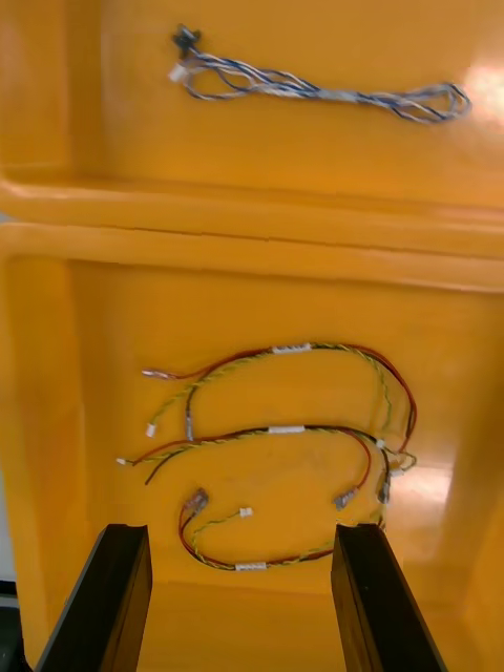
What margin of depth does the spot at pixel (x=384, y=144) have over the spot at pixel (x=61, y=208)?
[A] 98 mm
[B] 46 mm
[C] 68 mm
B
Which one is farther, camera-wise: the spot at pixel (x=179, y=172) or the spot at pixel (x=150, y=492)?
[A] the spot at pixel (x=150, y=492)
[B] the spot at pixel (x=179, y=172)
A
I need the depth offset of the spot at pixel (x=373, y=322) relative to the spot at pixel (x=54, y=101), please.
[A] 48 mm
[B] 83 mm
A
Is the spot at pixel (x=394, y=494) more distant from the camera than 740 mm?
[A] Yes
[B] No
B
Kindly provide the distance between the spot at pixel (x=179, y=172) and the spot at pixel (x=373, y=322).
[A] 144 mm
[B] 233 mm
A
